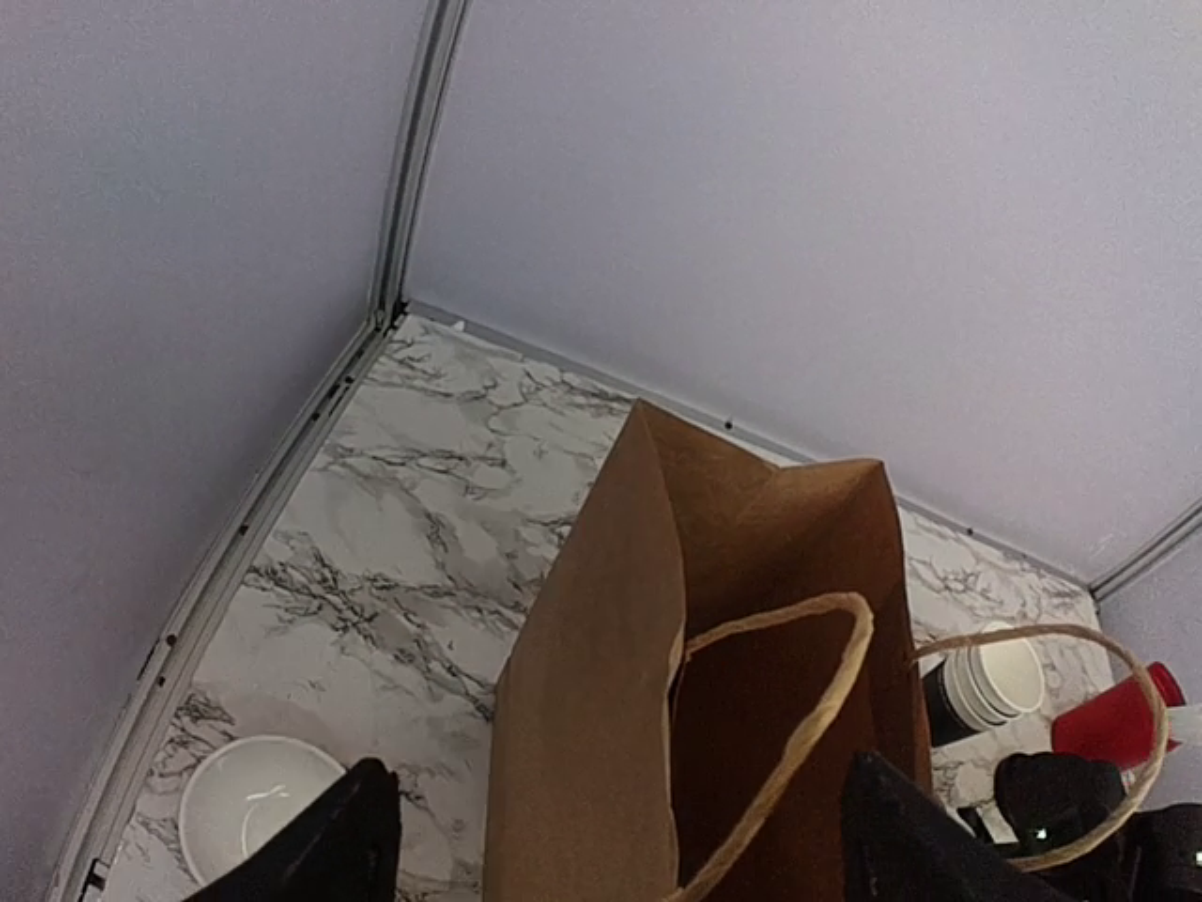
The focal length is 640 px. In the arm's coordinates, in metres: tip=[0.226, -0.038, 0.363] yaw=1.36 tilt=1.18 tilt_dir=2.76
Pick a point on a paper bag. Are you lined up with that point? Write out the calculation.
Paper bag: pixel (631, 756)
Where the gripper would land, going straight down: (424, 880)
Offset right in the image ~ 0.035 m
Offset up in the image ~ 0.030 m
Image right, in the arm's axes = (cos(yaw), sin(yaw)) = (cos(1.36), sin(1.36)) = (0.209, 0.978)
Image up, in the arm's axes = (-sin(yaw), cos(yaw)) = (-0.978, 0.209)
Move = offset right * image right + offset up * image up = 0.035 * (0.209, 0.978) + 0.030 * (-0.978, 0.209) = (-0.022, 0.041) m
Goal = tip + move = (0.226, -0.038) + (-0.022, 0.041) = (0.204, 0.003) m
Length of the move = sqrt((-0.022)**2 + 0.041**2) = 0.047 m
Lined up (within 0.02 m)? 0.047 >= 0.02, so no
